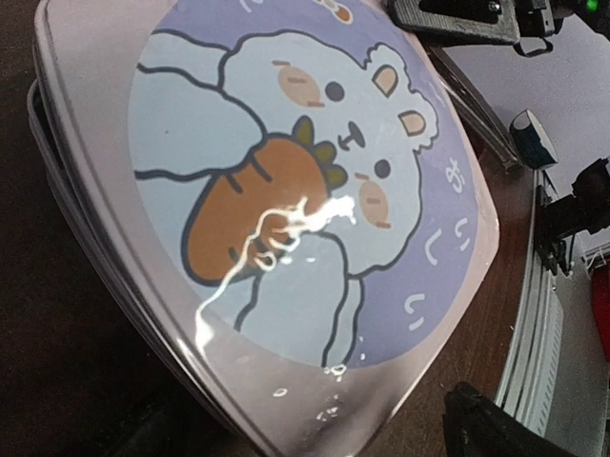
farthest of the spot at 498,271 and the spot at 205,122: spot at 498,271
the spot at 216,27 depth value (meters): 0.083
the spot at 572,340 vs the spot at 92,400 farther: spot at 572,340
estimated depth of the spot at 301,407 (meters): 0.085
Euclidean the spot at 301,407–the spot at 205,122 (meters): 0.084
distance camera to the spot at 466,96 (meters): 0.323
